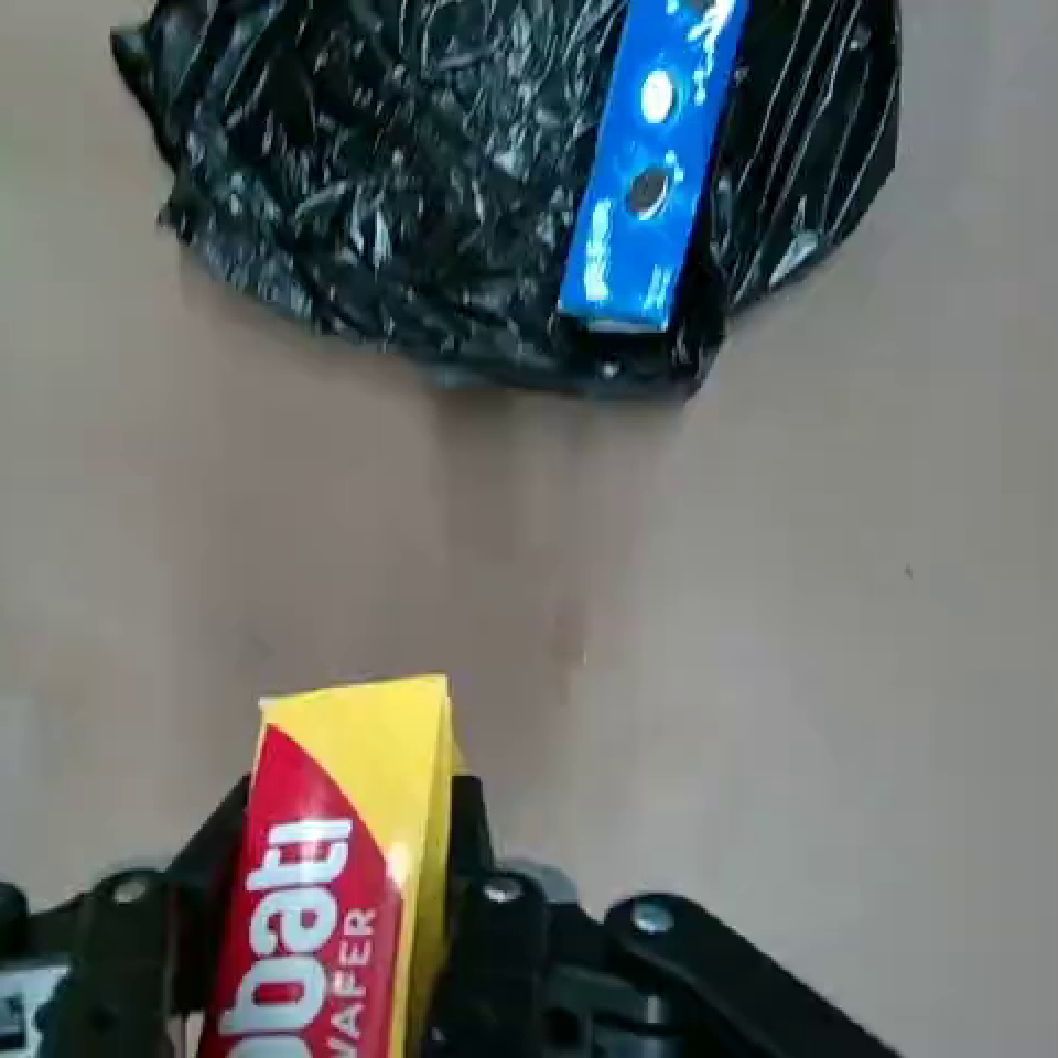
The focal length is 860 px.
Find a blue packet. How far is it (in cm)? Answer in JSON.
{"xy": [673, 71], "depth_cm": 39.0}
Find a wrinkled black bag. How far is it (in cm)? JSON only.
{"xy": [380, 159], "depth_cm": 48.0}
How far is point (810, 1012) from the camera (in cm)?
8.6
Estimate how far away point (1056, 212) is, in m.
0.420
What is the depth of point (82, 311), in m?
0.552
